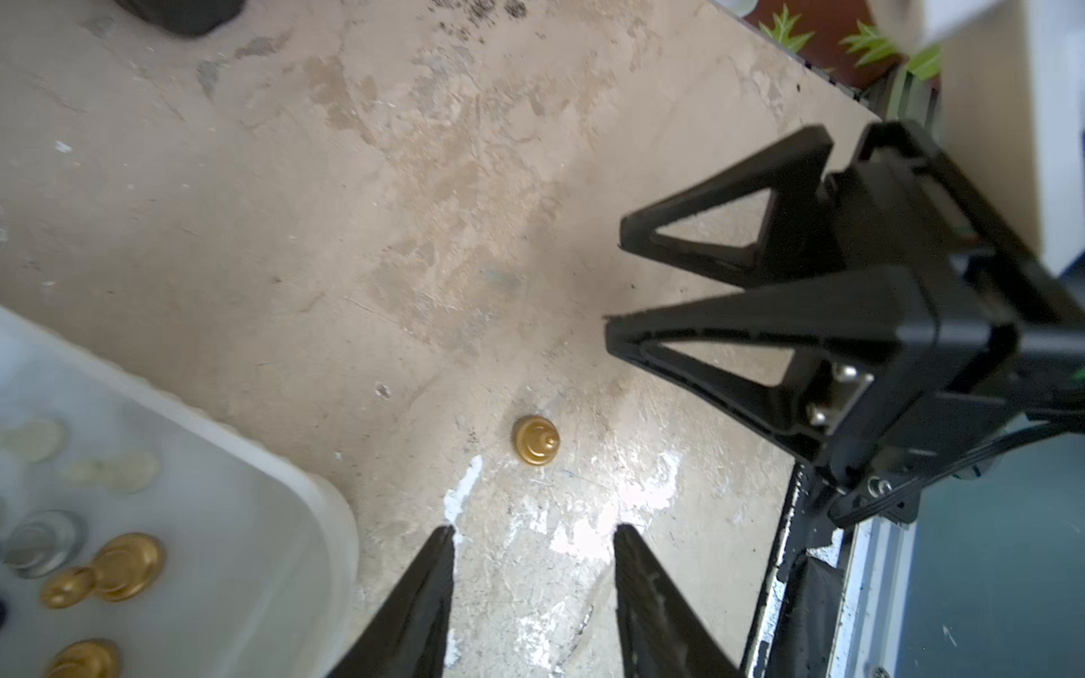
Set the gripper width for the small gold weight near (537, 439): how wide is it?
2.6 cm.
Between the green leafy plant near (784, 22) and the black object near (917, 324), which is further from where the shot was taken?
The green leafy plant.
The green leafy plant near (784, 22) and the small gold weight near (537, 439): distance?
49.0 cm.
